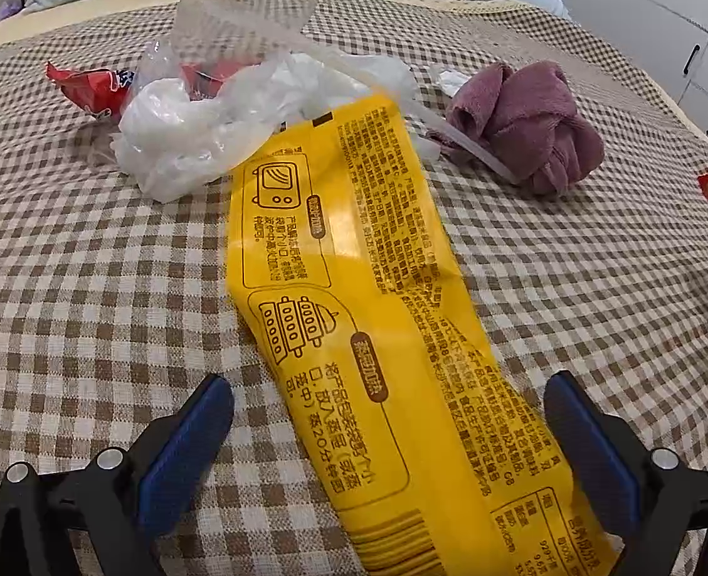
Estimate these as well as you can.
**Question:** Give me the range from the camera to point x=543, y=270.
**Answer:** about 170 millimetres

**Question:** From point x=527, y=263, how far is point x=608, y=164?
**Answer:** about 192 millimetres

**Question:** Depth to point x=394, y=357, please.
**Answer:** about 96 millimetres

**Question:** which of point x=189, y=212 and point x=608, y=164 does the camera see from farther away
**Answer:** point x=608, y=164

